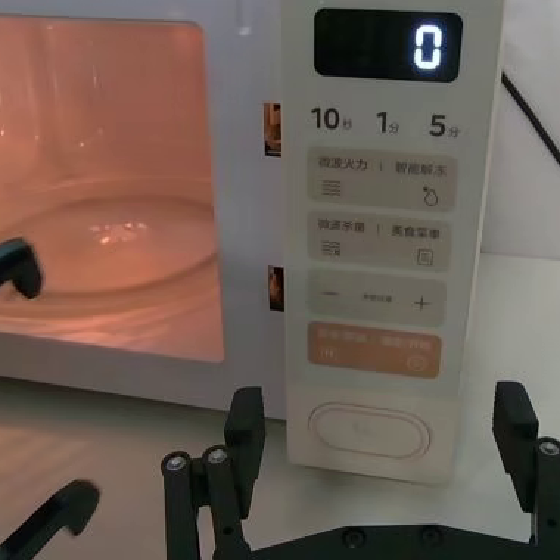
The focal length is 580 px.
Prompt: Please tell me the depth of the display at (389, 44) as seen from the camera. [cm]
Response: About 20.2 centimeters.

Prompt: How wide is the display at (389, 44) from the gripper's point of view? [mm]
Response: About 23 millimeters.

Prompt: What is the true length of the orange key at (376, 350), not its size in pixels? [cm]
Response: About 5.7 centimeters.

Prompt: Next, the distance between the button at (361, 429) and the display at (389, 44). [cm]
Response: About 17.3 centimeters.

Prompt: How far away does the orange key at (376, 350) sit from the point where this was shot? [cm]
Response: About 25.0 centimeters.

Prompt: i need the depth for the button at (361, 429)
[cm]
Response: About 26.9 centimeters.

